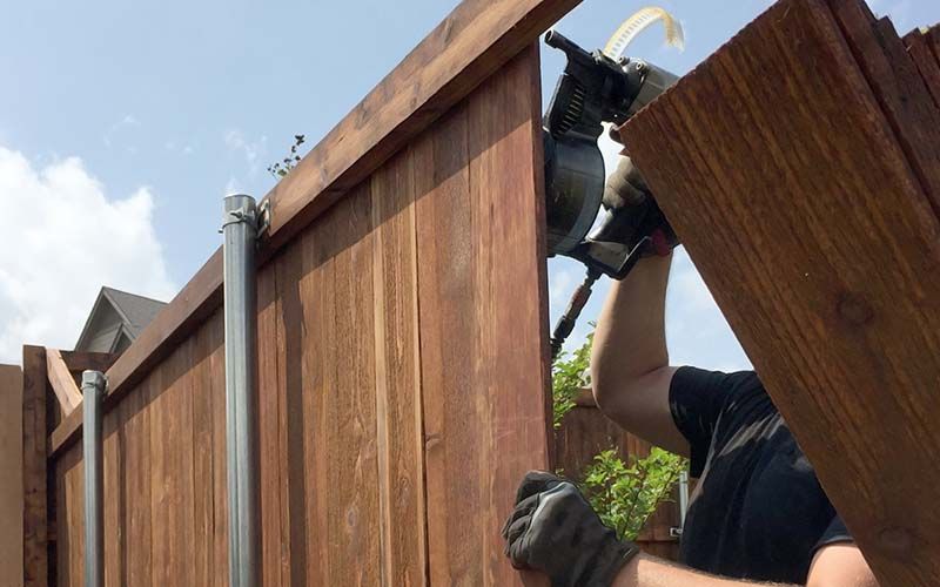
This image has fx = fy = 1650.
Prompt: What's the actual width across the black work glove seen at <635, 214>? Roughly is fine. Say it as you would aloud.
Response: twelve centimetres

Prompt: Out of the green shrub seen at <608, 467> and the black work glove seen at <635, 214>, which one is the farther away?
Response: the green shrub

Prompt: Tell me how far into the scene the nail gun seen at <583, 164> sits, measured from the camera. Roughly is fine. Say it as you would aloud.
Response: one hundred eighty-three centimetres

